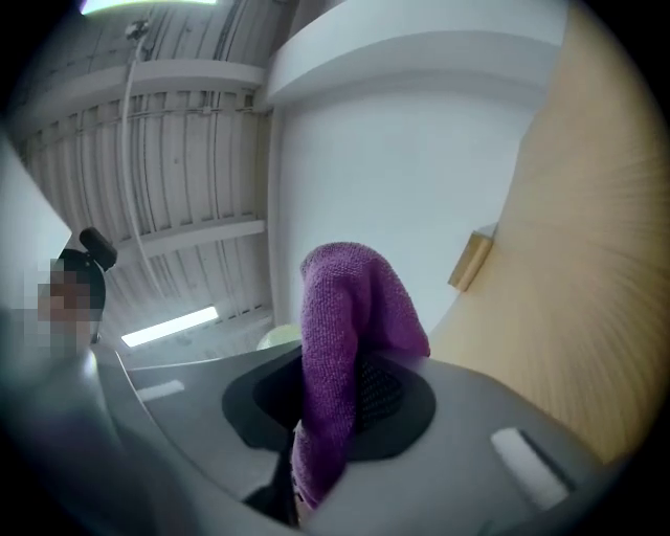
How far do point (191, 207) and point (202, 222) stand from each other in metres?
0.20

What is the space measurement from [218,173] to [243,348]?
2.99 metres

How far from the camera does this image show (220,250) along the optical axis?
1.68 meters

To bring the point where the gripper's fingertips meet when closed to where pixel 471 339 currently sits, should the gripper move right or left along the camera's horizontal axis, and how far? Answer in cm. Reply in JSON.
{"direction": "right", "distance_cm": 31.5}

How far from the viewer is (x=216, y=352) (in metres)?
2.23

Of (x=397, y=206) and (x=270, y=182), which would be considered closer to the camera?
(x=397, y=206)

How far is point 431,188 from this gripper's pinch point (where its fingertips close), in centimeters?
75.9

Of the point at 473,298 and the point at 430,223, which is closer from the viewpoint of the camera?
the point at 473,298

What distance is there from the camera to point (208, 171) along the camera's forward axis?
3.960 ft

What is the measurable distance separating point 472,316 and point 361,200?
77.0 cm

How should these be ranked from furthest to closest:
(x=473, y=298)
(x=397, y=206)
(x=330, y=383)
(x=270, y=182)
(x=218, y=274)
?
1. (x=218, y=274)
2. (x=270, y=182)
3. (x=397, y=206)
4. (x=473, y=298)
5. (x=330, y=383)

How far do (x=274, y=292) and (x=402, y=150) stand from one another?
210.4 cm

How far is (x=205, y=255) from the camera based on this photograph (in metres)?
1.57

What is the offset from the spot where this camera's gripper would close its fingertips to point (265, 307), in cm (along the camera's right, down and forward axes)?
(-117.0, 74.1, 247.7)

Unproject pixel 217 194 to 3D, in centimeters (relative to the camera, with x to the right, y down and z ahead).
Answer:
(-121.6, -71.1, 137.6)

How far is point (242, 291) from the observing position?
84.97 inches

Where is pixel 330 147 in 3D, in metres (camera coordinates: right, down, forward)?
(-0.017, -0.751, 0.906)

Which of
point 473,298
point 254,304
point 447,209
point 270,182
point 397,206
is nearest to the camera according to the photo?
point 473,298

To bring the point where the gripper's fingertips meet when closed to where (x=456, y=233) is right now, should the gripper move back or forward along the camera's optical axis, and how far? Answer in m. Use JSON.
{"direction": "forward", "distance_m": 0.469}

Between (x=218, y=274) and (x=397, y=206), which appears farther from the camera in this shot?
(x=218, y=274)

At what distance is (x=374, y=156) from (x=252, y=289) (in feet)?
7.68

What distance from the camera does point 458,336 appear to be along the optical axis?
34.8 centimetres

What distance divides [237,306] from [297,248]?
1570 mm

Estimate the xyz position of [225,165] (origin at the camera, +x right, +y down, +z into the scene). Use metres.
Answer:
(-1.098, -0.982, 1.292)

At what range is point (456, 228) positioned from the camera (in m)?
0.57

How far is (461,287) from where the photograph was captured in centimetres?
50.5

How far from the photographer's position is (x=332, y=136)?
86.5 centimetres
